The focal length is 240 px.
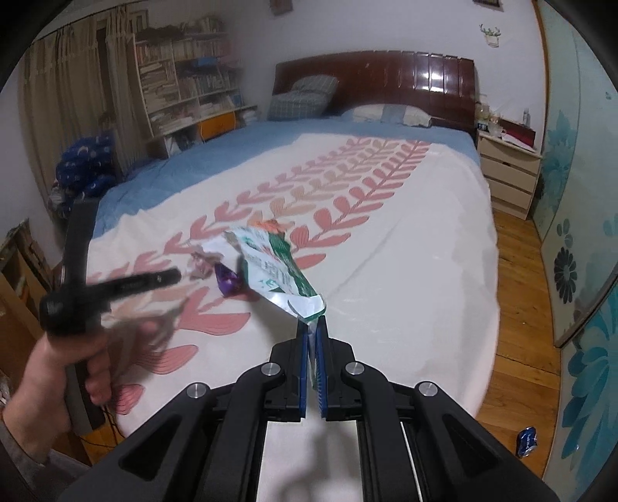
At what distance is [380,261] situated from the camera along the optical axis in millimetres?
301

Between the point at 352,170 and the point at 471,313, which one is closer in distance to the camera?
the point at 471,313

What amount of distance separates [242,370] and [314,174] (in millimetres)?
567

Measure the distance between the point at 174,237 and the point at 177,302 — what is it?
0.235 m

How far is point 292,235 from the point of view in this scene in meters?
0.396

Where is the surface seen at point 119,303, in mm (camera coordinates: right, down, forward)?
(-304, 64, 286)

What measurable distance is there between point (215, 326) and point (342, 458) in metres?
0.177

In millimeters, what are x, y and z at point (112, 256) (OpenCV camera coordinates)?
(-435, -18, 392)

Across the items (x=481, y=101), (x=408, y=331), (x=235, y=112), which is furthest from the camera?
(x=235, y=112)

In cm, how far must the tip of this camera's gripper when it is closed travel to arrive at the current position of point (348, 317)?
11.2

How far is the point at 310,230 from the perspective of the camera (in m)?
0.402

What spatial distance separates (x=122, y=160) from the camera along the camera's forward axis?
151.1 cm

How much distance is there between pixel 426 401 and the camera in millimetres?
61

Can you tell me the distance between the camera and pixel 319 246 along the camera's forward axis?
13.86 inches

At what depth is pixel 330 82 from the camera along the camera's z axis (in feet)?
4.967

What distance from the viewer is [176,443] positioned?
1.68 inches

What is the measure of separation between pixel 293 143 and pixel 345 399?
1.086m

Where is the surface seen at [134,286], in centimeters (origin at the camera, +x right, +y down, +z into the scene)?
(-14.6, 1.9, 15.9)

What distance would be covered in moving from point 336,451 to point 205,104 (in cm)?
271.9

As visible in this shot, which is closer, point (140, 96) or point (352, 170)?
point (352, 170)

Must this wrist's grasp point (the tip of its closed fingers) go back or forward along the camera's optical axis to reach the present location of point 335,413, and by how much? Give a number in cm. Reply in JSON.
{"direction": "back", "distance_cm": 6.3}

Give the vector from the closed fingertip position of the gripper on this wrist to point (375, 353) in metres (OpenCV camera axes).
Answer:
(0.059, 0.044, 0.068)

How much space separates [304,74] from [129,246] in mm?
2124

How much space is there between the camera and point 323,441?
0.140m

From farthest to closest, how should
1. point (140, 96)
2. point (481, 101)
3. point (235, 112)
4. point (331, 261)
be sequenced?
point (235, 112)
point (140, 96)
point (481, 101)
point (331, 261)

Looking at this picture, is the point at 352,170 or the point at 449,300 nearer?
the point at 449,300

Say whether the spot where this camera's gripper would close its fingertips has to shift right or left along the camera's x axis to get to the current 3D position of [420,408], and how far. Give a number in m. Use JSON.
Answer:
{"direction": "right", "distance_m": 0.035}
